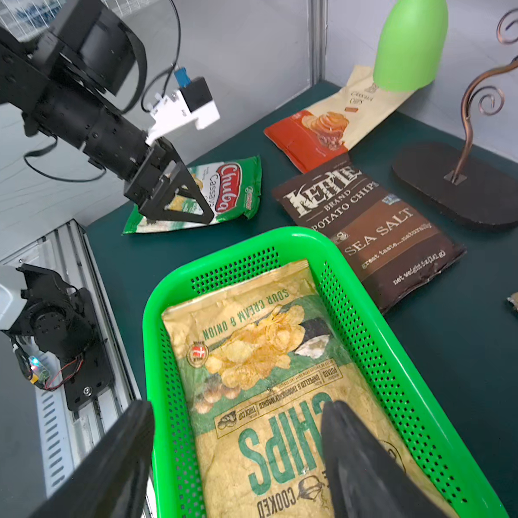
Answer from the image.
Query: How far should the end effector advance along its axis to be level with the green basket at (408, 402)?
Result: 0.133 metres
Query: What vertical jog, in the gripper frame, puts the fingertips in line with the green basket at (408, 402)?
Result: 0.163 metres down
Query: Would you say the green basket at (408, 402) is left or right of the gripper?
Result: right
